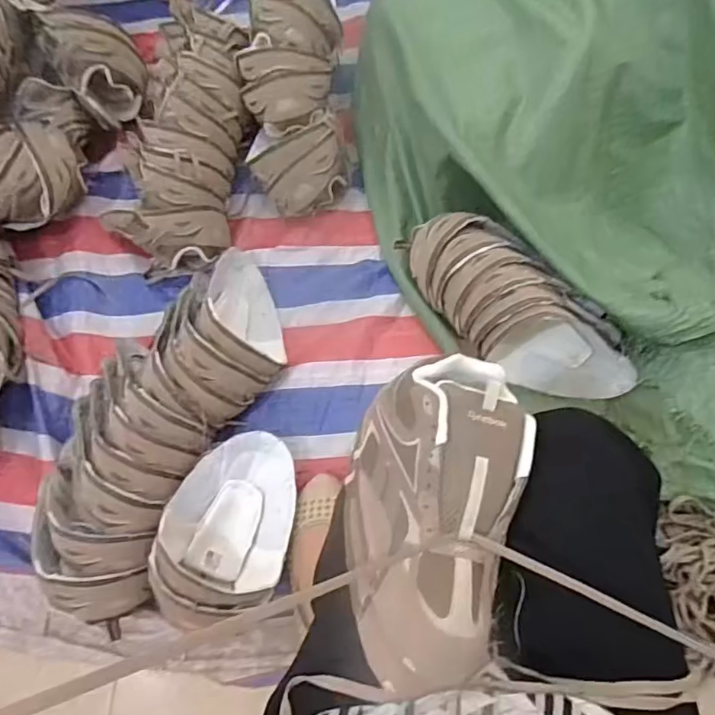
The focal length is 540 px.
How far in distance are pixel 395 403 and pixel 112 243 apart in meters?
0.814

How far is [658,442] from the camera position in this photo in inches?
29.08

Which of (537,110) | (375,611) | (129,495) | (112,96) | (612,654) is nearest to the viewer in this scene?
(375,611)

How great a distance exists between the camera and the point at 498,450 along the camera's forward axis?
0.410 meters

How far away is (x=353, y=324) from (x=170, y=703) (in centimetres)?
60.8

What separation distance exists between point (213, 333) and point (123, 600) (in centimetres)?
38.2

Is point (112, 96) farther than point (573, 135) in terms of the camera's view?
Yes

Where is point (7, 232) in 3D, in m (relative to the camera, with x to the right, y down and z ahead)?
(-0.615, -0.219, 0.974)

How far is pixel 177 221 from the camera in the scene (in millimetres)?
871

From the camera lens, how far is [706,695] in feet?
2.322

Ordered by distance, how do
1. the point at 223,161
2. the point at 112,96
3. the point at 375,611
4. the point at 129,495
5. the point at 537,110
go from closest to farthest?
the point at 375,611, the point at 129,495, the point at 537,110, the point at 223,161, the point at 112,96

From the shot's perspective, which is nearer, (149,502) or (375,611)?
(375,611)

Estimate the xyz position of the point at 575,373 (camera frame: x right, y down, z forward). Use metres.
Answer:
(0.347, 0.026, 0.842)

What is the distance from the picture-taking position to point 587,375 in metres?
0.836

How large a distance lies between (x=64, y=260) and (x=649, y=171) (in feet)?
3.349

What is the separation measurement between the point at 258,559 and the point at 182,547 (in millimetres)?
104

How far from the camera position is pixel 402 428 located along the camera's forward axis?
1.387ft

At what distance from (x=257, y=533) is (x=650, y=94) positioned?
0.866 meters

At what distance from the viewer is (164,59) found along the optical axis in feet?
3.340

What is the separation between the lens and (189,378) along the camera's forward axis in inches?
30.14

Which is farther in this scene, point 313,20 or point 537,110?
point 313,20

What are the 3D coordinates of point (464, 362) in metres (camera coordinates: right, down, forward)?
(0.091, 0.004, 0.455)

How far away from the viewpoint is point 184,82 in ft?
3.015
